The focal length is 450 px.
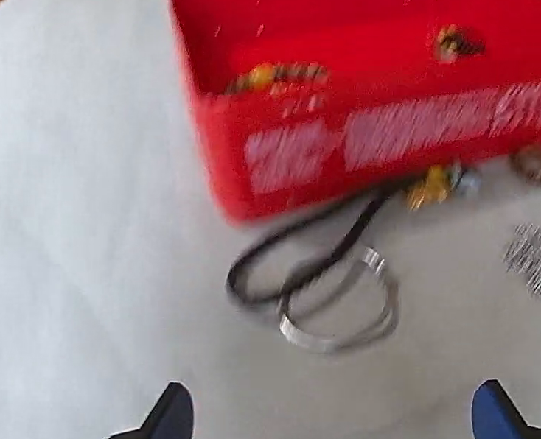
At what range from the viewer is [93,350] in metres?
0.175

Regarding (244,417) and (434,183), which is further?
(434,183)

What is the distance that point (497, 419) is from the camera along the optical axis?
87 mm

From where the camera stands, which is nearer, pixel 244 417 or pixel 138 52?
pixel 244 417

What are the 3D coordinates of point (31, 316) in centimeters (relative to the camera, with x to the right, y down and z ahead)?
(-11.6, 4.2, 19.1)

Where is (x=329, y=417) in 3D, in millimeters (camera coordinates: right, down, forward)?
(19, 68, 144)

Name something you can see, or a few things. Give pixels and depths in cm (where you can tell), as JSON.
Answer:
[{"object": "black cord", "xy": [292, 255]}, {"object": "pale cloth", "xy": [38, 281], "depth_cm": 20.5}]

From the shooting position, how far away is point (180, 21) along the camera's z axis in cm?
34.1

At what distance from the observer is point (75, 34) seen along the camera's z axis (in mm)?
447

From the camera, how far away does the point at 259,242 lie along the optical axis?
199 millimetres

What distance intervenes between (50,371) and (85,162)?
0.457 ft

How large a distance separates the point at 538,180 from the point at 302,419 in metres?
0.171

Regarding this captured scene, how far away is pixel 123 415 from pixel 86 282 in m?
0.071

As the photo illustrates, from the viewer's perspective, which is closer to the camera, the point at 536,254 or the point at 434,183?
the point at 536,254

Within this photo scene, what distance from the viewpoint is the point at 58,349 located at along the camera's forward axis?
0.579 feet

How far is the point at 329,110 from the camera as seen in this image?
182mm

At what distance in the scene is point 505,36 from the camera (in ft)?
1.004

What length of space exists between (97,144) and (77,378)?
0.534ft
